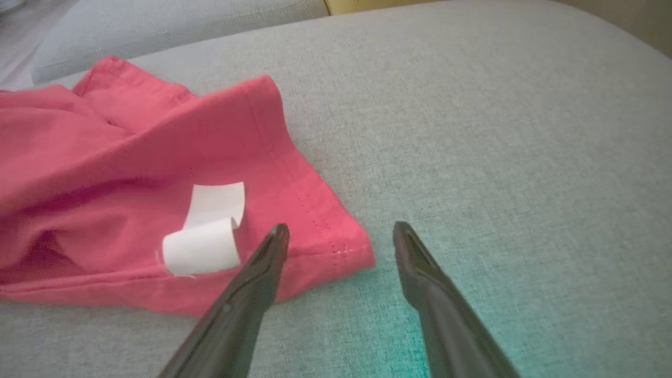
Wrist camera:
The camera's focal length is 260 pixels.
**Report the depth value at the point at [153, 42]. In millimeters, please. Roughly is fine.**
416 mm

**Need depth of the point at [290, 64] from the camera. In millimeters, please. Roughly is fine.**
217 mm

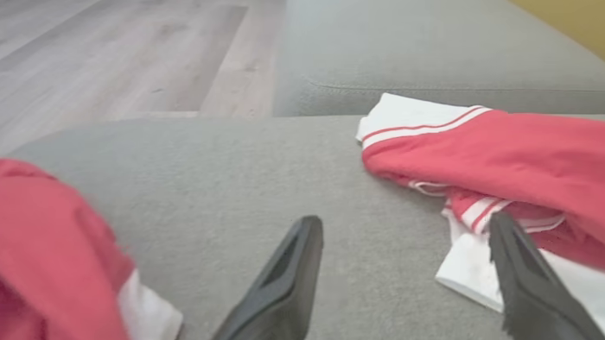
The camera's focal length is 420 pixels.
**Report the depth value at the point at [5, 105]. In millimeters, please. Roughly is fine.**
1351 mm

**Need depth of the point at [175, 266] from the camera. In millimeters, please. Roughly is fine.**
248 mm

